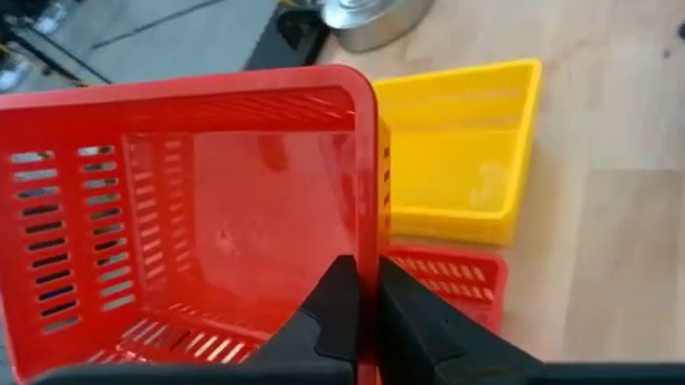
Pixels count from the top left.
point (263,81) distance from viewpoint: 9.0 centimetres
camera-to-point (173,69) distance: 313.3 centimetres
point (680,0) range from camera: 31.0 centimetres
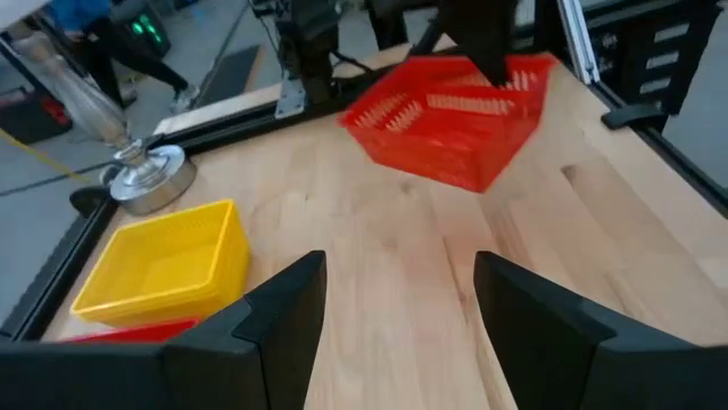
point (302,72) distance from viewpoint: 57.2 centimetres
camera-to-point (322,198) distance: 46.6 centimetres
point (656,183) range from camera: 34.5 centimetres
